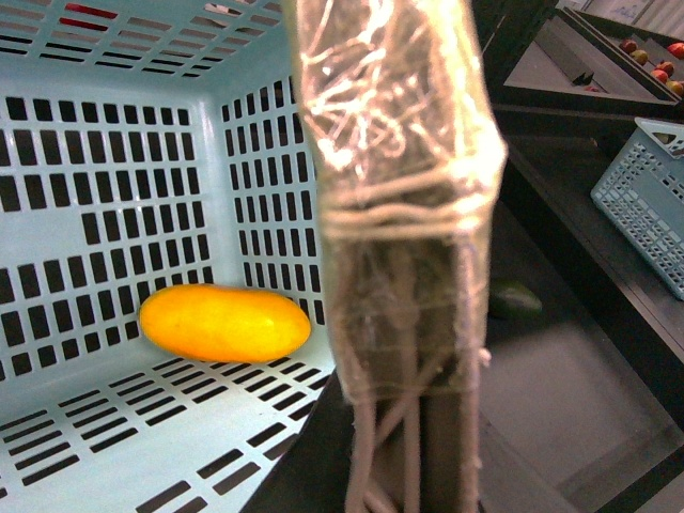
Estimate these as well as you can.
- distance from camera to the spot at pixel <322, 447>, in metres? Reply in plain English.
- In this image, the depth of the spot at pixel <322, 447> is roughly 0.07m.
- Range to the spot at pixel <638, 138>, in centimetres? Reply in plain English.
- The distance from the camera to the spot at pixel <638, 138> is 87cm.
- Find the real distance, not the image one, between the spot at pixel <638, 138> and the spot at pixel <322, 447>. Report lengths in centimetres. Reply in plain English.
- As the crow flies, the spot at pixel <638, 138> to the spot at pixel <322, 447> is 105cm.
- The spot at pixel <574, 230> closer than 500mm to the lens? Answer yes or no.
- no
